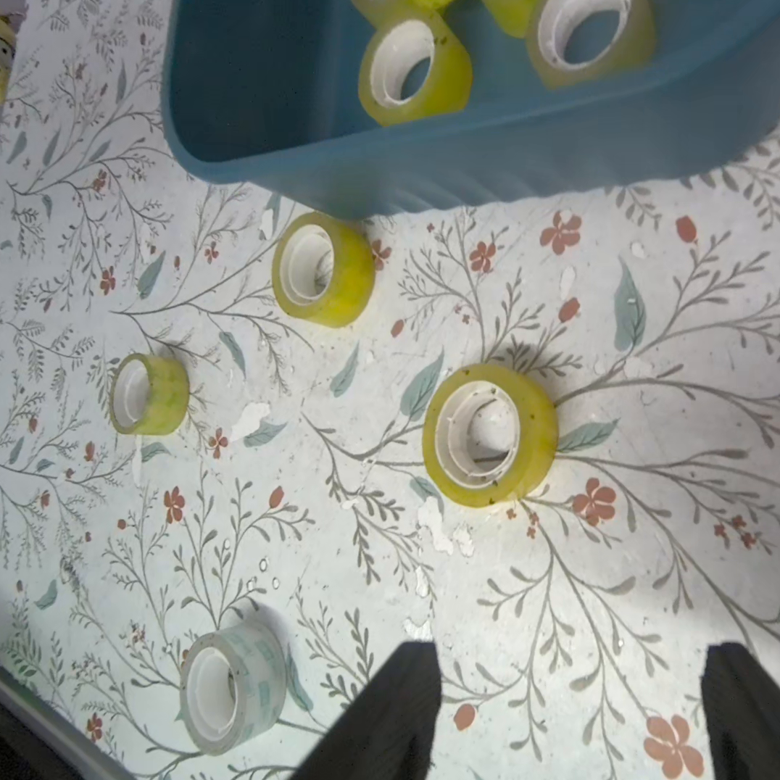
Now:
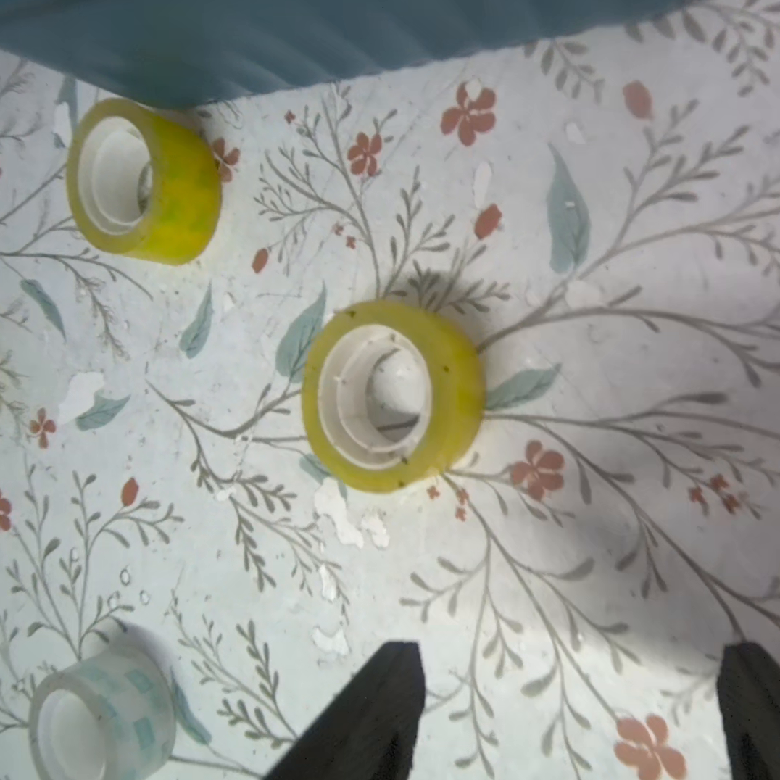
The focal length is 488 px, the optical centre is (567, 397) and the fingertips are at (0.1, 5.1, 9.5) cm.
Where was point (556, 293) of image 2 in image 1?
[617, 366]
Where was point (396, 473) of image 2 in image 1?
[489, 493]
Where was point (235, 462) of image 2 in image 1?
[360, 479]
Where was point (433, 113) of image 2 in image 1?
[534, 230]
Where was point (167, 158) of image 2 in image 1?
[344, 253]
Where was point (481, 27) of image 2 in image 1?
[576, 179]
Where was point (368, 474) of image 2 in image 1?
[468, 492]
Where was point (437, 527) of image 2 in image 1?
[512, 542]
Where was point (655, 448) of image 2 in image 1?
[688, 491]
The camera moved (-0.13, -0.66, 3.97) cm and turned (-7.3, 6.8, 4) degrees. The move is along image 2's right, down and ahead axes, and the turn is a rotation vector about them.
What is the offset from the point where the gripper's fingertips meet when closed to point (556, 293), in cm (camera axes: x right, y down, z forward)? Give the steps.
Match in image 1: (617, 366)
Lens distortion: small
Corrected for the turn = (617, 366) rotated by (7.3, -6.8, -4) degrees = (555, 302)
Disparity in y = 302 - 293 = 9 px, too small to triangulate
Depth ≈ 13.3 cm
Right of the camera ≈ -0.3 cm
Down from the camera ≈ -2.6 cm
From the fingertips = (right, down, depth) - fingertips = (-0.3, -2.6, 13.3) - (0.1, 5.1, 9.5) = (-0.4, -7.7, 3.8) cm
Would the fingertips close on that exact spot? no
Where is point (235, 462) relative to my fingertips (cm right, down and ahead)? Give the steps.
Match in image 1: (360, 479)
Lens distortion: small
Corrected for the turn = (360, 479) rotated by (7.3, -6.8, -4) degrees = (296, 436)
Disparity in x = 296 - 235 = 61 px
Pixels from centre = 296 - 567 = -271 px
Depth = (focal length × move right - pixels from centre × move ahead) / disparity = (488 × (-0.13) - (-271) × 3.97) / 61 = (-63.44 - (-1075.87)) / 61 = 1012.43 / 61 = 16.6 cm
Right of the camera = (x - centre x) × depth / focal length = (235 - 567) × 16.6 / 488 = -11.3 cm
Down from the camera = (y - centre y) × depth / focal length = (462 - 397) × 16.6 / 488 = 2.2 cm
From the fingertips = (right, down, depth) - fingertips = (-11.3, 2.2, 16.6) - (0.1, 5.1, 9.5) = (-11.4, -2.9, 7.1) cm
Would the fingertips close on that exact spot? no
